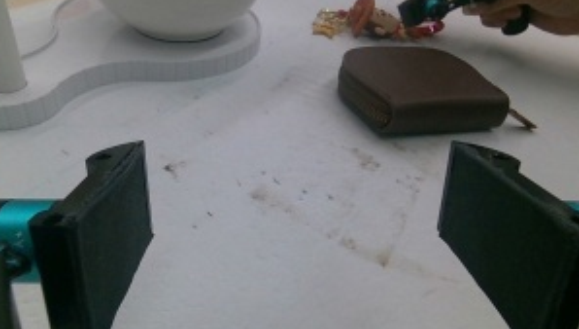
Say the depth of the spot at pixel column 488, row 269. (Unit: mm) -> 93 millimetres
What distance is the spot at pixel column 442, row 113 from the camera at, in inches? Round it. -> 11 inches
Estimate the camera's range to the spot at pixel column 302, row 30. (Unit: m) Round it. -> 0.43 metres
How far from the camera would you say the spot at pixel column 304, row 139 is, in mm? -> 273 millimetres
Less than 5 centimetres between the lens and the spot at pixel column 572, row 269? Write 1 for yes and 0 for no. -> 0
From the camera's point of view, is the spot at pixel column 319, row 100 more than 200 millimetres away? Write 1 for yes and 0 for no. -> 1
